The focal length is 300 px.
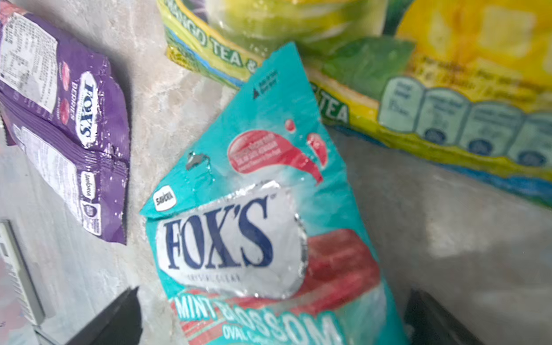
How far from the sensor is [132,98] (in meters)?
0.17

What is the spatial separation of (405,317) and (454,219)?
0.128 ft

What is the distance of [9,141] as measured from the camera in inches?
10.94

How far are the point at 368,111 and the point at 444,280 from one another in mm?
60

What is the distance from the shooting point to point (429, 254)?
97mm

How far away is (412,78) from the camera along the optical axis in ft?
0.20

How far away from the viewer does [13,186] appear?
16.33 inches

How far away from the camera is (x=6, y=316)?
610 millimetres

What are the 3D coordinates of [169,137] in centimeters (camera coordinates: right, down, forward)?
(-5.7, -1.8, 16.1)

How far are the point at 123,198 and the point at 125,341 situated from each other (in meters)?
0.15

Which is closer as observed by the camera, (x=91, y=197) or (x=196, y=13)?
(x=196, y=13)

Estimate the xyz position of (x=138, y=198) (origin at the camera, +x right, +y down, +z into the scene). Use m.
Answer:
(-0.092, 0.015, 0.203)

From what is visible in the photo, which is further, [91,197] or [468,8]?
[91,197]

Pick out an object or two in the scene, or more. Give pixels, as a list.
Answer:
- teal mint pouch [263,239]

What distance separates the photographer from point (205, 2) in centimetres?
7.4

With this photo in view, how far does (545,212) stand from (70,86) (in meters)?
0.23

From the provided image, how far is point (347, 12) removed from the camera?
0.06 metres

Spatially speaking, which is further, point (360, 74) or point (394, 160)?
point (394, 160)
